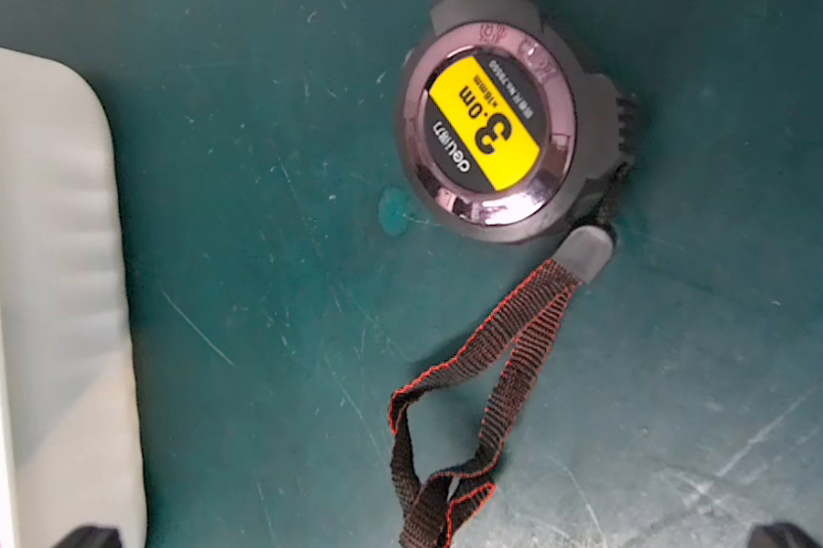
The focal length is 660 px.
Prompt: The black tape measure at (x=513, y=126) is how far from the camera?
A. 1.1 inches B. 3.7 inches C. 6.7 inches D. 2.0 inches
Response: C. 6.7 inches

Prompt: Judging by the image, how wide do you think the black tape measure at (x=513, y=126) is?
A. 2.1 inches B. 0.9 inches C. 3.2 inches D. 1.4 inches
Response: A. 2.1 inches

